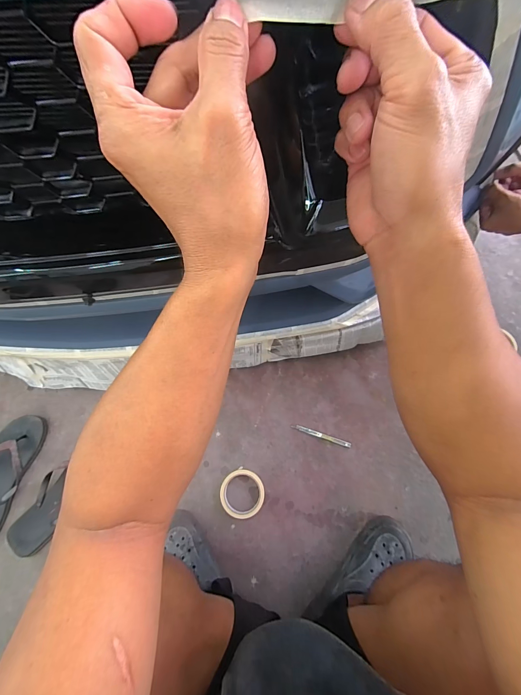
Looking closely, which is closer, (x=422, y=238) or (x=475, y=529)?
(x=422, y=238)

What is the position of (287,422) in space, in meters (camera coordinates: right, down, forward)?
(0.065, 0.180, 0.724)

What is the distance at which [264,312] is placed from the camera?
22.21 inches

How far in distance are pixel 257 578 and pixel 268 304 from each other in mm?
562

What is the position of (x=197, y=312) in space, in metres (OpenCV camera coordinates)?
(-0.037, -0.020, 0.174)

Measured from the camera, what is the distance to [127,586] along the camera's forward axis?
0.611 ft

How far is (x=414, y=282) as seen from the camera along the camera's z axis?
0.19m

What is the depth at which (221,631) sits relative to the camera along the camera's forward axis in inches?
14.32

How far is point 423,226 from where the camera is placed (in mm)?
167

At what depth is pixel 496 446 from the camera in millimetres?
207

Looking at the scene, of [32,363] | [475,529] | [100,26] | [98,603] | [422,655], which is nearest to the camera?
[100,26]

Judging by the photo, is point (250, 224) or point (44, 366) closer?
point (250, 224)

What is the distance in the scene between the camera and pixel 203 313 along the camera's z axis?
6.87 inches

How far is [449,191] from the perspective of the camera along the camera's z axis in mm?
158

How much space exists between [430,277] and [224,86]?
14.7 cm

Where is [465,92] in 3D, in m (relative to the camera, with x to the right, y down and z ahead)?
(0.106, -0.131, 0.155)

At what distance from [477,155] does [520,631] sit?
391mm

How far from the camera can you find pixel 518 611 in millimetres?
177

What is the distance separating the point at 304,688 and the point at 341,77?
448 mm

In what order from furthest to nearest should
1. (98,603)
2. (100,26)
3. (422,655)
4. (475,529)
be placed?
(422,655) > (475,529) > (98,603) > (100,26)

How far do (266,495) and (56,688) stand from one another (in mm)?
565

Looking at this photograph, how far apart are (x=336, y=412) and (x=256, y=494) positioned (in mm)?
264

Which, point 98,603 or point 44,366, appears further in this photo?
point 44,366
